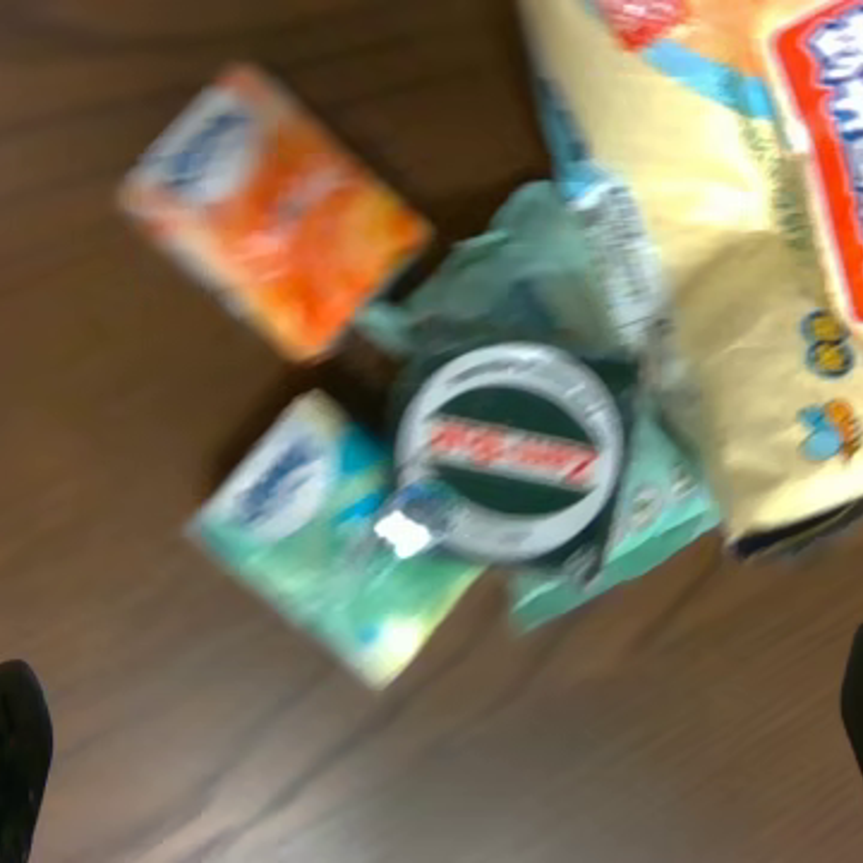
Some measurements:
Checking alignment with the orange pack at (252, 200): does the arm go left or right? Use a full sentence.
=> Relative to the gripper, the orange pack at (252, 200) is on the left.
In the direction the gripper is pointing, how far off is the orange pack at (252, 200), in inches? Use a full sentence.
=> The remaining forward travel before the fingers are even with the orange pack at (252, 200) is 6.1 in.
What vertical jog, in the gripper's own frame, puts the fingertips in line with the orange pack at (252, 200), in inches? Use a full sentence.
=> The up/down offset of the orange pack at (252, 200) from the tool axis, in the gripper's frame, is 1.5 in up.
